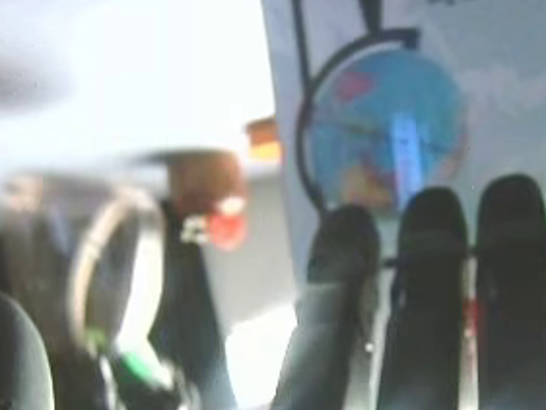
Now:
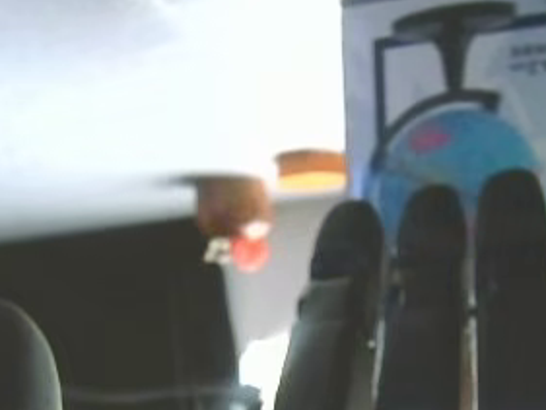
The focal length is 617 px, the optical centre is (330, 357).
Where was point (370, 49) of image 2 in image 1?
[287, 0]
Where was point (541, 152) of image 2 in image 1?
[466, 85]
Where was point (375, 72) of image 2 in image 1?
[295, 24]
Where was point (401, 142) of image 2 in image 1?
[327, 92]
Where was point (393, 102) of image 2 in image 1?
[315, 51]
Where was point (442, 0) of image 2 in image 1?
out of view
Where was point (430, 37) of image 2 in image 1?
out of view
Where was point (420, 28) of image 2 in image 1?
out of view
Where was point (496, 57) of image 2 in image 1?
out of view
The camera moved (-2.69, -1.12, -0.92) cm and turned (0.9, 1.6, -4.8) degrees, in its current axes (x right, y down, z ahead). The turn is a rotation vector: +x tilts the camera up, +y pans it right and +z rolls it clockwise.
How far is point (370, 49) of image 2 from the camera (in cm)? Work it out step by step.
In image 1: (287, 0)
Lens distortion: too large to triangulate
Depth by eye ≈ 23.2 cm
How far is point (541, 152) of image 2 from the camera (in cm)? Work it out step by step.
In image 1: (466, 85)
Lens distortion: small
Corrected for the turn = (466, 85) rotated by (-0.9, -1.6, 4.8) degrees = (469, 110)
Disparity in x = 469 - 541 = -72 px
Pixels from centre = 469 - 330 = 139 px
Depth = (focal length * move right - pixels from centre * move ahead) / disparity = (617 * (-2.69) - 139 * (-0.92)) / (-72) = (-1659.73 - (-127.88)) / (-72) = -1531.85 / (-72) = 21.3 cm
